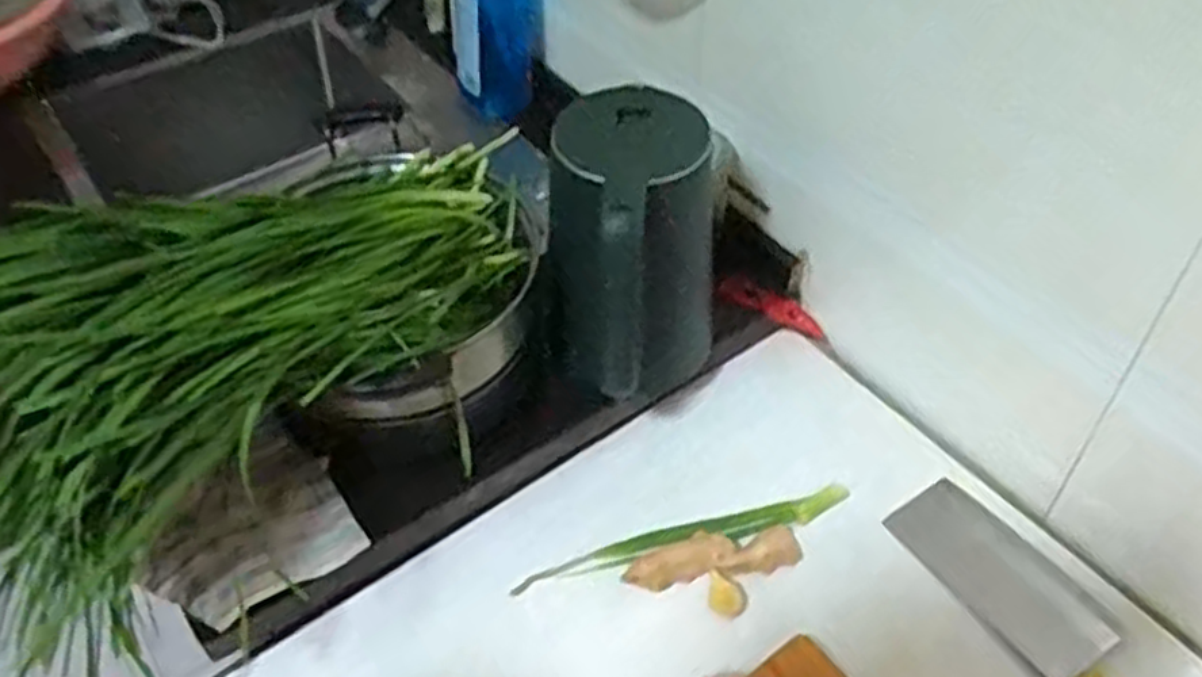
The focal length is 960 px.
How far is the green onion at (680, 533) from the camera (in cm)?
78.3
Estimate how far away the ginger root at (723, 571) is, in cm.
75.4
